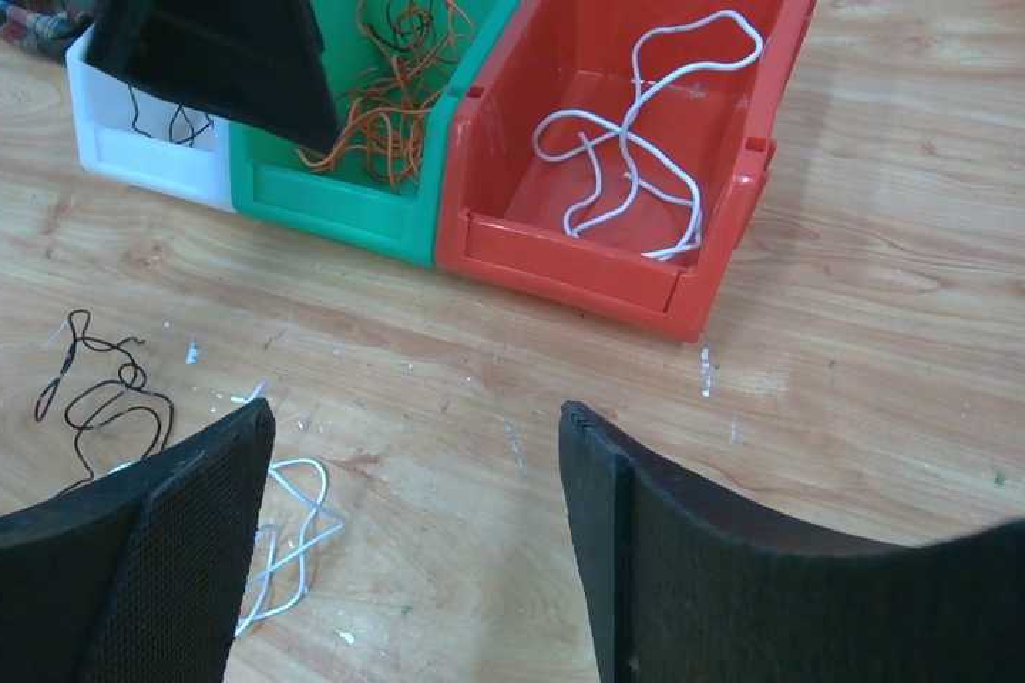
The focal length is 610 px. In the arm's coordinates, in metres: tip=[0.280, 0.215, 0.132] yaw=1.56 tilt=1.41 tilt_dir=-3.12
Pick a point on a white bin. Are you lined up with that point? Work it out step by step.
White bin: at (155, 164)
Spot straight below the gripper: (482, 534)
Offset right in the image ≈ -0.174 m
Offset up in the image ≈ 0.200 m
Image right, in the arm's axes = (cos(yaw), sin(yaw)) = (cos(1.56), sin(1.56)) = (0.011, 1.000)
Image up, in the arm's axes = (-sin(yaw), cos(yaw)) = (-1.000, 0.011)
Move = offset right · image right + offset up · image up = -0.174 · (0.011, 1.000) + 0.200 · (-1.000, 0.011) = (-0.202, -0.172) m
New position = tip + move = (0.280, 0.215) + (-0.202, -0.172) = (0.078, 0.043) m
Distance to move = √((-0.202)² + (-0.172)²) = 0.265 m
Lined up (within 0.02 m)? 0.265 ≥ 0.02, so no
